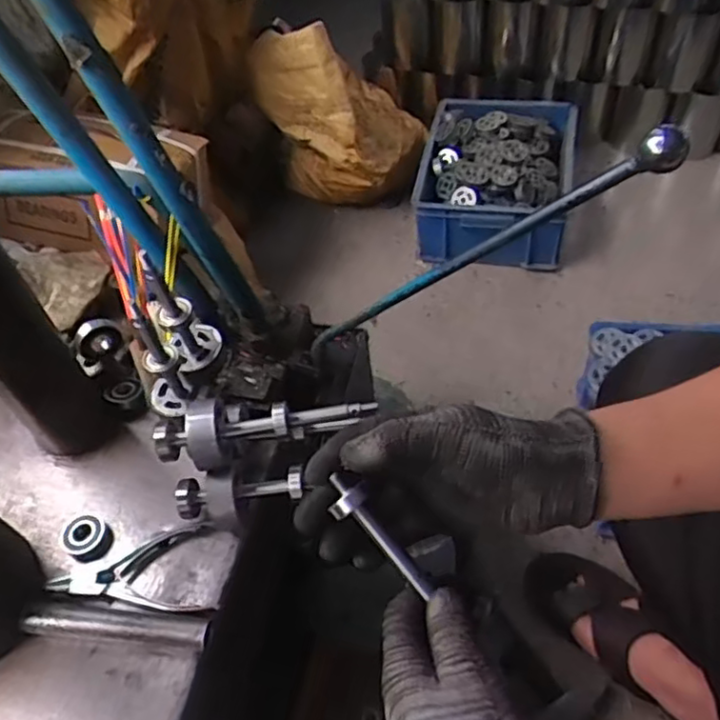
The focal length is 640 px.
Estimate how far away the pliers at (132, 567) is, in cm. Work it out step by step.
Edge pixels: (45, 589), (213, 530)
Actual size parallel to the image plane ≈ 13.3 cm
Size in the image = sqrt((213 - 45)^2 + (589 - 530)^2) = 178 px
Distance = focal length * actual size / size in the image = 640 * 13.3 / 178 = 47.8 cm
